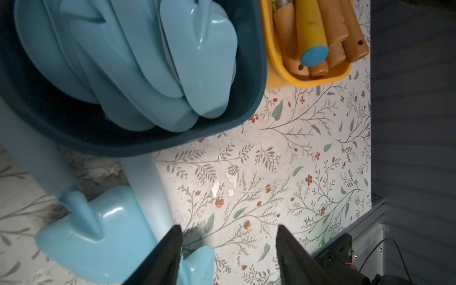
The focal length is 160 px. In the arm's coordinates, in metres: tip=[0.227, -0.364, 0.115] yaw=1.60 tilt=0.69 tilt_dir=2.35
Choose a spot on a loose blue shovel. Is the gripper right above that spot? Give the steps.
Loose blue shovel: pixel (145, 187)
Where the gripper would land: (182, 188)
Gap right in the picture: about -0.038 m
Gap up in the picture: about 0.010 m
Picture right, in the arm's axes = (cos(yaw), sin(yaw)) = (cos(1.60), sin(1.60)) = (-0.029, 1.000)
Picture up, in the arm's axes = (-sin(yaw), cos(yaw)) = (-1.000, -0.029)
Move = gap right * picture right + gap up * picture up = -0.038 * (-0.029, 1.000) + 0.010 * (-1.000, -0.029) = (-0.009, -0.038) m
Goal = tip + move = (0.227, -0.364) + (-0.009, -0.038) = (0.218, -0.402) m
Distance to move = sqrt((-0.009)^2 + (-0.038)^2) = 0.039 m
Lined up (within 0.02 m)? 0.039 >= 0.02, so no
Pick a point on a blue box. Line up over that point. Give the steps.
Blue box: pixel (128, 145)
Where the gripper would land: (182, 188)
Gap right in the picture: about -0.051 m
Gap up in the picture: about 0.048 m
Picture right, in the arm's axes = (cos(yaw), sin(yaw)) = (cos(1.60), sin(1.60)) = (-0.029, 1.000)
Picture up, in the arm's axes = (-sin(yaw), cos(yaw)) = (-1.000, -0.029)
Move = gap right * picture right + gap up * picture up = -0.051 * (-0.029, 1.000) + 0.048 * (-1.000, -0.029) = (-0.047, -0.052) m
Goal = tip + move = (0.227, -0.364) + (-0.047, -0.052) = (0.180, -0.416) m
Distance to move = sqrt((-0.047)^2 + (-0.052)^2) = 0.070 m
Already lined up (within 0.02 m)? 0.070 >= 0.02, so no
